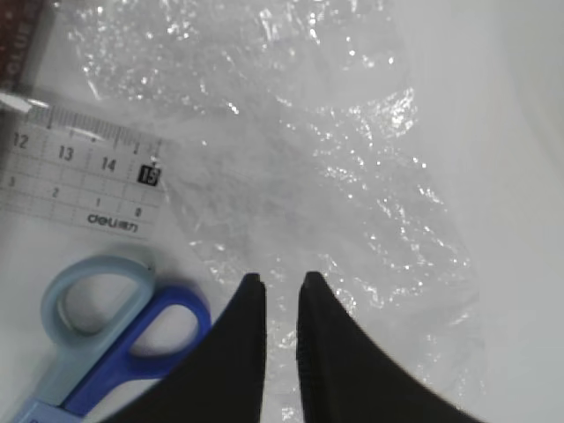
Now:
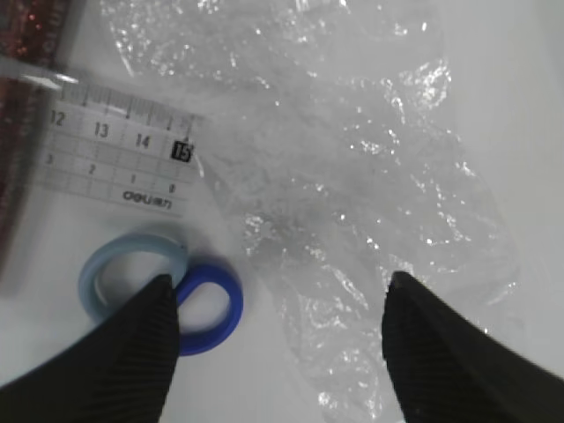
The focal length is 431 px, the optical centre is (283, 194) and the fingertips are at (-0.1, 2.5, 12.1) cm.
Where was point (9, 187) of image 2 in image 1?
out of view
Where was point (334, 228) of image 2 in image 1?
[299, 253]
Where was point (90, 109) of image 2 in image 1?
[54, 132]
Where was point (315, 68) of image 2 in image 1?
[286, 95]
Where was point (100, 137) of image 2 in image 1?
[65, 160]
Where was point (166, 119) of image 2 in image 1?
[133, 143]
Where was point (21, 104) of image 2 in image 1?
out of view
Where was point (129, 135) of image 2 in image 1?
[95, 158]
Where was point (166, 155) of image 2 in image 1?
[132, 179]
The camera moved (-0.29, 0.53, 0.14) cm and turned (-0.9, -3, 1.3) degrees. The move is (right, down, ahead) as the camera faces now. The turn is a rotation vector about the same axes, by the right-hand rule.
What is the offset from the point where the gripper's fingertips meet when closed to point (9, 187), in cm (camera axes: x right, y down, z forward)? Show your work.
Match in image 1: out of view, so can't triangulate
Estimated depth ≈ 11.2 cm
Right of the camera = (x − centre x) × depth ÷ focal length = (9 − 283) × 11.2 ÷ 431 = -7.1 cm
Down from the camera = (y − centre y) × depth ÷ focal length = (187 − 194) × 11.2 ÷ 431 = -0.2 cm
Offset = (right, down, depth) − fingertips = (-7.1, -0.2, 11.2) − (-0.1, 2.5, 12.1) = (-7.0, -2.7, -0.9) cm
Would the fingertips close on that exact spot? no
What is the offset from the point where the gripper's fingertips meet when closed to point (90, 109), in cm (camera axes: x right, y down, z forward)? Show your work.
Match in image 1: (54, 132)
Lens distortion: small
With the camera's turn undone = (54, 132) rotated by (0.9, 3, -1.3) degrees = (80, 132)
Disparity in y = 132 − 109 = 23 px
Pixels from centre = 132 − 194 = -62 px
Depth = (focal length × move down − pixels from centre × move ahead) ÷ disparity = (431 × 0.53 − (-62) × 0.14) ÷ 23 = (228.43 − (-8.68)) ÷ 23 = 237.11 ÷ 23 = 10.3 cm
Right of the camera = (x − centre x) × depth ÷ focal length = (90 − 283) × 10.3 ÷ 431 = -4.6 cm
Down from the camera = (y − centre y) × depth ÷ focal length = (109 − 194) × 10.3 ÷ 431 = -2.0 cm
Offset = (right, down, depth) − fingertips = (-4.6, -2.0, 10.3) − (-0.1, 2.5, 12.1) = (-4.5, -4.5, -1.8) cm
Would the fingertips close on that exact spot? no
